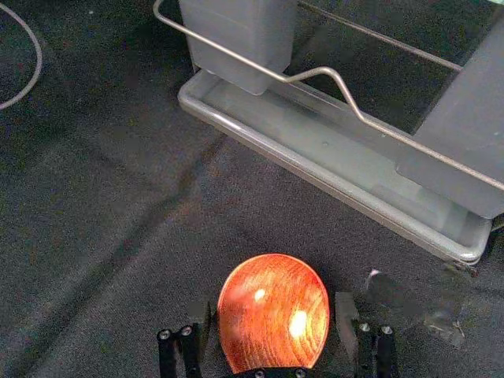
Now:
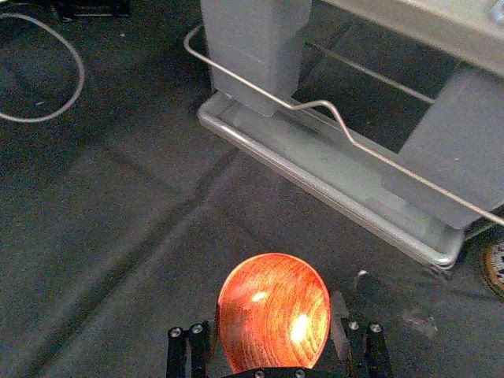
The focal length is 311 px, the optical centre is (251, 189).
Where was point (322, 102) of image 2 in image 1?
[324, 70]
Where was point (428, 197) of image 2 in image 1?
[452, 182]
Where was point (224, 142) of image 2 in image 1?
[210, 128]
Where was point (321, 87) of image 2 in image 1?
[319, 60]
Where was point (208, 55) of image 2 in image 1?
[183, 23]
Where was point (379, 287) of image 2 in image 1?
[393, 287]
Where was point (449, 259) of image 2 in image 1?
[474, 253]
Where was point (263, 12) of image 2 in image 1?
out of view
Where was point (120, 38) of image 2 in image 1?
[86, 15]
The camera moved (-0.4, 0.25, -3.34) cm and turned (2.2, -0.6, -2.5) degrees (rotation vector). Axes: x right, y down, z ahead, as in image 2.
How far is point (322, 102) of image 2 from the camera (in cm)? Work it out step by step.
Same point in image 1: (324, 70)
Lens distortion: small
Corrected for the turn = (324, 70) rotated by (-2.2, 0.6, 2.5) degrees = (331, 87)
Shift in y = 87 - 102 = -15 px
Pixels from centre = 87 - 189 = -102 px
Depth = (focal length * move down - pixels from centre * move ahead) / shift = (311 * 0.25 - (-102) * (-3.34)) / (-15) = (77.75 - 340.68) / (-15) = -262.93 / (-15) = 17.5 cm
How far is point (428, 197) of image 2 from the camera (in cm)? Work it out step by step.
Same point in image 1: (452, 182)
Lens distortion: small
Corrected for the turn = (452, 182) rotated by (-2.2, 0.6, 2.5) degrees = (457, 203)
Shift in x = 457 - 428 = 29 px
Pixels from centre = 457 - 251 = 206 px
Depth = (focal length * move right - pixels from centre * move ahead) / shift = (311 * (-0.4) - 206 * (-3.34)) / 29 = (-124.4 - (-688.04)) / 29 = 563.64 / 29 = 19.4 cm
